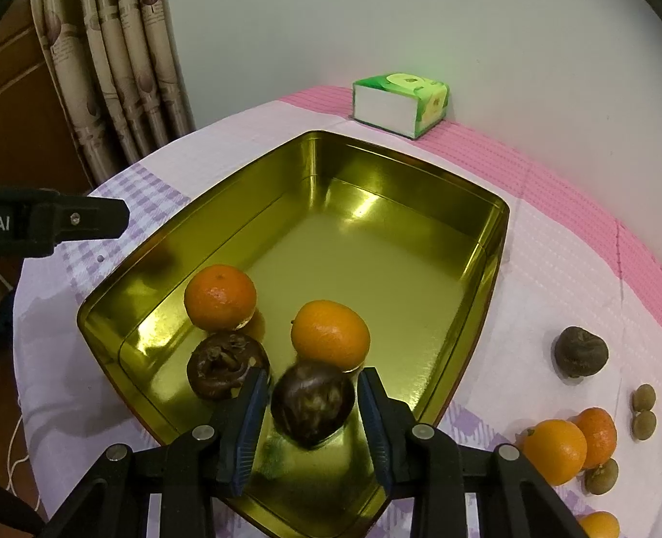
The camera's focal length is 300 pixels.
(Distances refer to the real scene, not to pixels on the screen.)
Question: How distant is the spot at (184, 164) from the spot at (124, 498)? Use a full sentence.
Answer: Going straight from the spot at (124, 498) to the spot at (184, 164) covers 13.4 in.

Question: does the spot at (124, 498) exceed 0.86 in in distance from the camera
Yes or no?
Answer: yes

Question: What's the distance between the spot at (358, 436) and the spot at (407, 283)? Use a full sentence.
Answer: The straight-line distance between the spot at (358, 436) and the spot at (407, 283) is 4.1 in.

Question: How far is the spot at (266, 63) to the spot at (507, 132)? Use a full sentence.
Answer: Measured in 3D, the distance from the spot at (266, 63) to the spot at (507, 132) is 21.1 in.

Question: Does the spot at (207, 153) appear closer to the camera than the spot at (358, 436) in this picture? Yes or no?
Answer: no

